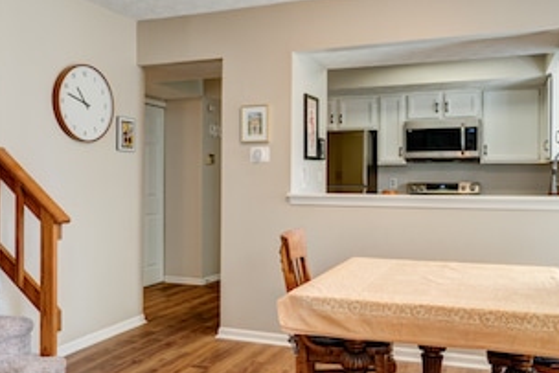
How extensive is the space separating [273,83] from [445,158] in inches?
94.7

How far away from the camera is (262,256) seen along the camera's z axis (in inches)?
154

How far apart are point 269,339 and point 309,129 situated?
165 centimetres

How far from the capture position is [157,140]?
605 centimetres

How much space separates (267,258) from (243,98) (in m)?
1.25

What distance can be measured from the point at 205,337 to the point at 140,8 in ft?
8.52

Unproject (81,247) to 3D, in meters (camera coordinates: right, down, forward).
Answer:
(-1.44, 0.44, 3.81)

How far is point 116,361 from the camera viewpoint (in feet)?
11.5

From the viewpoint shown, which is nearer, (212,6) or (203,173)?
(212,6)

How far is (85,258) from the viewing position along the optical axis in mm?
3843

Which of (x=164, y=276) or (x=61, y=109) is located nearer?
(x=61, y=109)

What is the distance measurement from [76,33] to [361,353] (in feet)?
9.91

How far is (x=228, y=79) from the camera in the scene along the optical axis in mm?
4021

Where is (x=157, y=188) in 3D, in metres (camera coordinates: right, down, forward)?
(-1.42, 0.02, 6.05)

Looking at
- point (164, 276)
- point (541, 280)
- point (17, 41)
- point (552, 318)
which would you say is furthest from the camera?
point (164, 276)

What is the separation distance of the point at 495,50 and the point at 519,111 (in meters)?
1.75

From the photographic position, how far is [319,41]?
3.74 metres

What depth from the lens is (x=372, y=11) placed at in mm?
3579

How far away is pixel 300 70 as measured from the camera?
12.9 feet

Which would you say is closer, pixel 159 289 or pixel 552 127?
pixel 552 127

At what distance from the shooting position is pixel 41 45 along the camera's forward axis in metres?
3.49

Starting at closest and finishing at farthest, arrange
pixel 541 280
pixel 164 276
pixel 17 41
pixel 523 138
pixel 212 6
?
1. pixel 541 280
2. pixel 17 41
3. pixel 212 6
4. pixel 523 138
5. pixel 164 276

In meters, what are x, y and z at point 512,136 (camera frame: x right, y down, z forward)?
(2.42, -0.52, 5.21)
